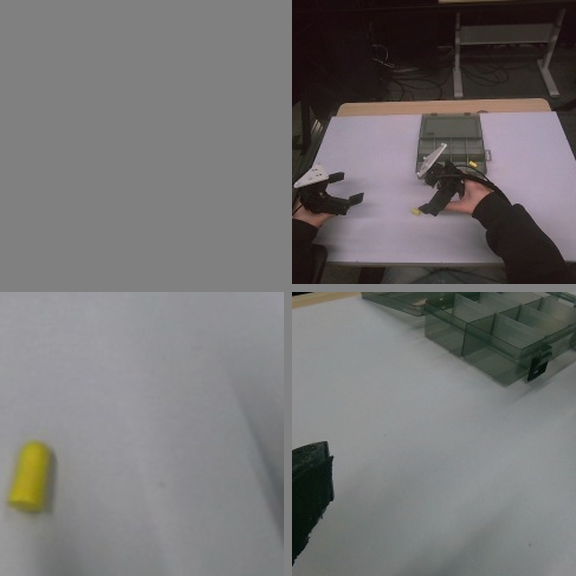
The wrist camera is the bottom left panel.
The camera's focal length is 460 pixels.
the yellow cylinder at (30, 476)–the surface at (92, 316) distance ... 78 mm
viewer distance to the yellow cylinder at (30, 476) ... 152 mm
measured depth of the surface at (239, 458) ... 176 mm
depth to the surface at (264, 441) ... 180 mm
the surface at (92, 316) camera range ... 192 mm
